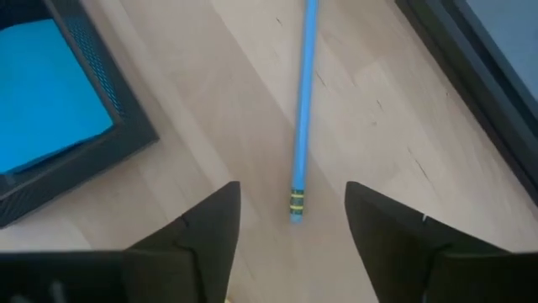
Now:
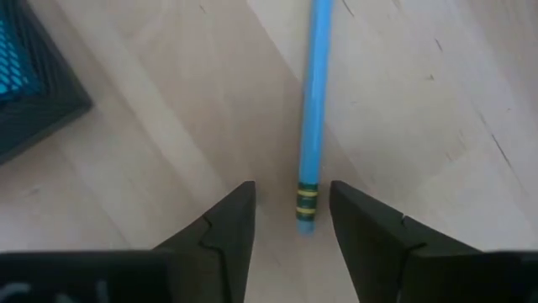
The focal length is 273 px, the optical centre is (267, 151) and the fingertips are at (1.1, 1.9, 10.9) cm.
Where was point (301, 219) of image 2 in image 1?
[293, 213]
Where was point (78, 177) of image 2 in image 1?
[146, 185]
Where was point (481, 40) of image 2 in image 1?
[403, 103]
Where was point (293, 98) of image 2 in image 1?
[289, 137]
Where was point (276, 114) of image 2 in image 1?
[277, 147]
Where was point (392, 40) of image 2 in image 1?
[350, 102]
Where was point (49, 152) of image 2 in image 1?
[129, 169]
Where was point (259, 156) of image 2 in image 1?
[265, 173]
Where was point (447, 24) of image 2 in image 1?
[383, 93]
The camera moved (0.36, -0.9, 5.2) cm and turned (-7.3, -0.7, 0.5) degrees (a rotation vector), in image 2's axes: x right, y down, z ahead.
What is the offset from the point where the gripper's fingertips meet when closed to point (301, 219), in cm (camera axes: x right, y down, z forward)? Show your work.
Match in image 1: (293, 213)
Lens distortion: small
With the camera's turn undone = (293, 213) rotated by (7.3, 0.7, -0.5) degrees = (296, 177)
Shift in y = 177 − 219 = -42 px
Pixels from centre = 177 − 151 = 26 px
Depth = (focal length × move down − pixels from centre × move ahead) / shift = (273 × (-0.9) − 26 × 5.2) / (-42) = (-245.7 − 135.2) / (-42) = -380.9 / (-42) = 9.1 cm
Right of the camera = (x − centre x) × depth / focal length = (301 − 267) × 9.1 / 273 = 1.1 cm
Down from the camera = (y − centre y) × depth / focal length = (219 − 151) × 9.1 / 273 = 2.3 cm
From the fingertips = (right, down, depth) − fingertips = (1.1, 2.3, 9.1) − (1.1, 1.9, 10.9) = (0.0, 0.4, -1.8) cm
Between the fingers? yes
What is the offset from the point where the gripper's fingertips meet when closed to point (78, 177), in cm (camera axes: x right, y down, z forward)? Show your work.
Match in image 1: (146, 185)
Lens distortion: small
With the camera's turn undone = (146, 185) rotated by (7.3, 0.7, -0.5) degrees = (151, 151)
Shift in x = 151 − 78 = 73 px
Pixels from centre = 151 − 267 = -116 px
Depth = (focal length × move right − pixels from centre × move ahead) / shift = (273 × 0.36 − (-116) × 5.2) / 73 = (98.28 − (-603.2)) / 73 = 701.48 / 73 = 9.6 cm
Right of the camera = (x − centre x) × depth / focal length = (78 − 267) × 9.6 / 273 = -6.6 cm
Down from the camera = (y − centre y) × depth / focal length = (177 − 151) × 9.6 / 273 = 0.9 cm
From the fingertips = (right, down, depth) − fingertips = (-6.6, 0.9, 9.6) − (1.1, 1.9, 10.9) = (-7.7, -1.0, -1.3) cm
Between the fingers? no
